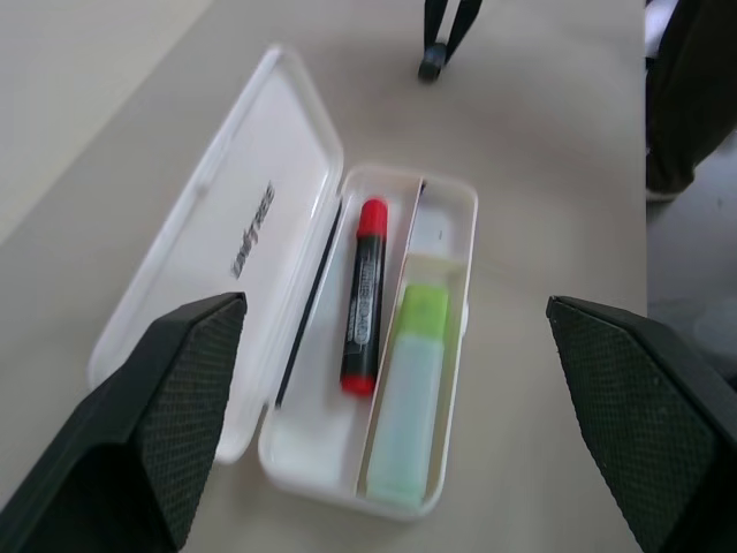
<question>Is the distance from the camera to the spot at pixel column 303, row 237 greater than the distance to the spot at pixel column 419, row 498? Return a boolean.</question>
<answer>True</answer>
<question>Which object has the greater depth, the spot at pixel column 229, row 217 or the red marker at column 363, row 300?</question>
<answer>The red marker at column 363, row 300 is the farther one.</answer>
<question>Give the 3D distance separating the spot at pixel column 419, row 498 and the red marker at column 363, row 300.</question>
<answer>Best guess: 96 millimetres.</answer>
